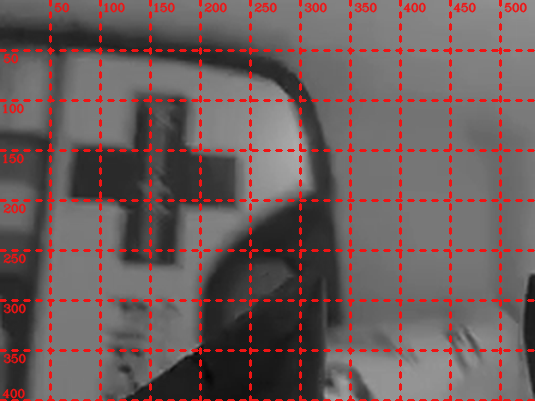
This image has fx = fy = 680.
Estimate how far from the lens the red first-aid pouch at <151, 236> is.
About 0.221 m
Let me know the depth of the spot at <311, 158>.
About 0.227 m
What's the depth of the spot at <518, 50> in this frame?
About 0.224 m
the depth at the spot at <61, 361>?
About 0.214 m
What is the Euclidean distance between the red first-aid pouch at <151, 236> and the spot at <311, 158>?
About 0.057 m
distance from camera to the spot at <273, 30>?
About 0.225 m
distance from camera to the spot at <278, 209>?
About 0.225 m
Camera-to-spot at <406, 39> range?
About 0.228 m
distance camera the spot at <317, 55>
About 0.241 m
